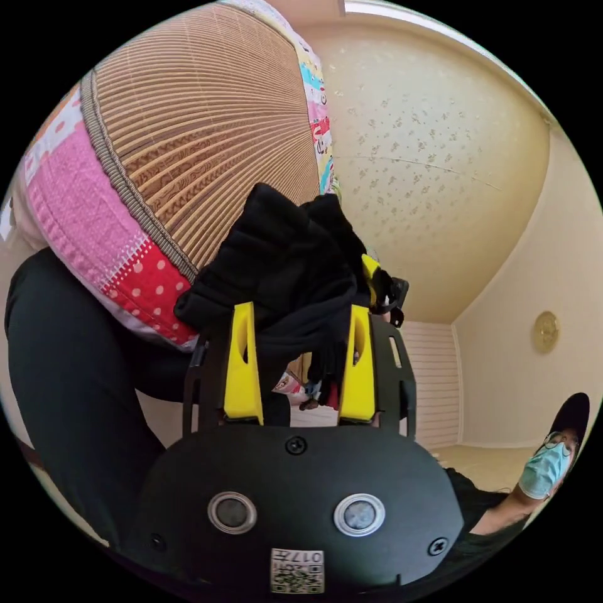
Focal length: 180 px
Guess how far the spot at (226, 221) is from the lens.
20.6 cm
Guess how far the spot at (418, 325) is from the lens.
268.6 cm
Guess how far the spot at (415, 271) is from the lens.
189.5 cm
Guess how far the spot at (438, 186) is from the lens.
106.1 cm
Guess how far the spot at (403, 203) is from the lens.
130.0 cm
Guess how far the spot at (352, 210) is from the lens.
146.7 cm
